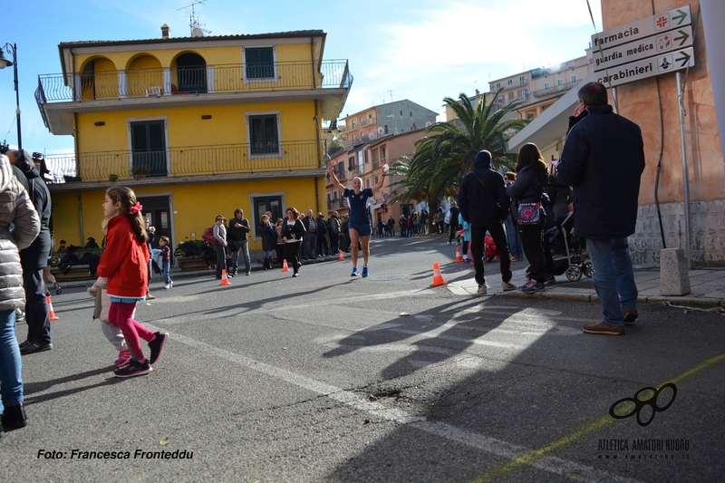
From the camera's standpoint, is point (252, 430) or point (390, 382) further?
point (390, 382)

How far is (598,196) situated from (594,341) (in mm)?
1268

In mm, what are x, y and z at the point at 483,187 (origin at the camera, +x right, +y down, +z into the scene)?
(1687, -758, 9008)

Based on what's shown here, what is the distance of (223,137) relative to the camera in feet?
102

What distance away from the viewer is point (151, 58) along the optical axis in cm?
3159

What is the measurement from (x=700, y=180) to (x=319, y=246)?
60.1 feet

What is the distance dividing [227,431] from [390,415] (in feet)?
3.12

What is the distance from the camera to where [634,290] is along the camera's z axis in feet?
19.8

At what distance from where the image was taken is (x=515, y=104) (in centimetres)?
3438

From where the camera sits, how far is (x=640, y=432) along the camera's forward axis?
324cm

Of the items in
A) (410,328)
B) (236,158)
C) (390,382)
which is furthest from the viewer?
(236,158)

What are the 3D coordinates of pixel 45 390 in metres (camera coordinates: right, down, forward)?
(-2.48, 1.16, 5.05)

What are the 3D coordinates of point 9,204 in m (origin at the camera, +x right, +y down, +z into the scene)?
(-2.29, -0.24, 4.20)

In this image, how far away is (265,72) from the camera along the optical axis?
31594mm

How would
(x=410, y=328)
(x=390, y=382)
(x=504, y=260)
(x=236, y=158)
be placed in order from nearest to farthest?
(x=390, y=382), (x=410, y=328), (x=504, y=260), (x=236, y=158)

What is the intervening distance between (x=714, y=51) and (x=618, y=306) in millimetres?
2347

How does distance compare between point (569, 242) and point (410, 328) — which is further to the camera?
point (569, 242)

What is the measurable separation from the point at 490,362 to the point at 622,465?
6.78ft

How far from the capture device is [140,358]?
5.39 meters

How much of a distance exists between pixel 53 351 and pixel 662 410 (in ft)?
19.4

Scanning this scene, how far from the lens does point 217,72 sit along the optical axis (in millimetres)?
31219

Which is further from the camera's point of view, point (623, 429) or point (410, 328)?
point (410, 328)

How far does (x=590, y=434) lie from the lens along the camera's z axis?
325 centimetres
